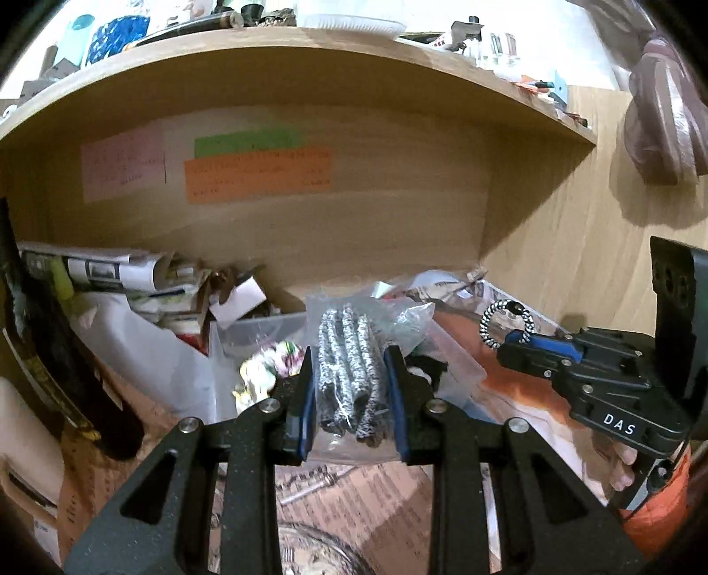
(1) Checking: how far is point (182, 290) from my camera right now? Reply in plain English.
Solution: Point (182, 290) sits about 10.4 in away.
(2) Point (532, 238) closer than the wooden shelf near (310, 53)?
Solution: No.
